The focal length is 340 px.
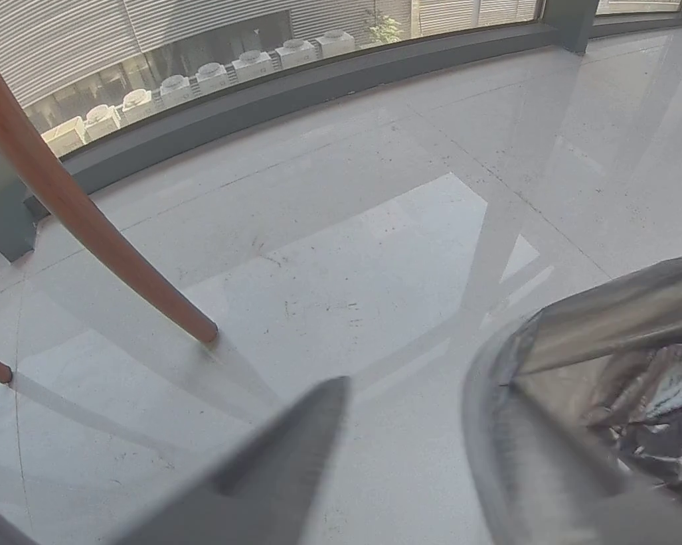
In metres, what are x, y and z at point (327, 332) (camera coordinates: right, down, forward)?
(-0.016, 0.069, 0.398)

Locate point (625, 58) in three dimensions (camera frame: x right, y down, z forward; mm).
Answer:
(896, -660, 723)

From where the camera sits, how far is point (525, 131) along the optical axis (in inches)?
21.70

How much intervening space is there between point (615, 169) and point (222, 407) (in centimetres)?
69.7

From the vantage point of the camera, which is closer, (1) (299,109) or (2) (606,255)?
(2) (606,255)

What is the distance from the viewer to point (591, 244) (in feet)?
1.329

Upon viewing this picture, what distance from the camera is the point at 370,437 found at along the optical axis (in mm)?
333

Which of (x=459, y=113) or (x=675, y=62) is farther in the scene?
(x=675, y=62)

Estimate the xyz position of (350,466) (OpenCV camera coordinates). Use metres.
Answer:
(0.004, 0.187, 0.321)

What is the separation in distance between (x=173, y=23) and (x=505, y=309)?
0.701 m

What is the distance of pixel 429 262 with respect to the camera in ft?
1.410

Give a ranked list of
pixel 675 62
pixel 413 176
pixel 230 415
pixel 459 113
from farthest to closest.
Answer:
1. pixel 675 62
2. pixel 459 113
3. pixel 413 176
4. pixel 230 415

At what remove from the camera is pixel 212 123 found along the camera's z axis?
0.594m

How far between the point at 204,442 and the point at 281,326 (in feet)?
0.494

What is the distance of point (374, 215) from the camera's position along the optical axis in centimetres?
48.2

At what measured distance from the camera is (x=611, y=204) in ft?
1.430

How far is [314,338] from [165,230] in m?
0.298

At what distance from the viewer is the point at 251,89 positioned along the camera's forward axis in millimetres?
620

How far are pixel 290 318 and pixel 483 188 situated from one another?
336 mm

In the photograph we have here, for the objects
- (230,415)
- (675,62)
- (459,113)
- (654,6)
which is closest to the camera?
(230,415)

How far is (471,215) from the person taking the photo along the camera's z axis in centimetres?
46.1

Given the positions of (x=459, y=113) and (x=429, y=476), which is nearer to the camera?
(x=429, y=476)

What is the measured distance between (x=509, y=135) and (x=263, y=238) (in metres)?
0.467
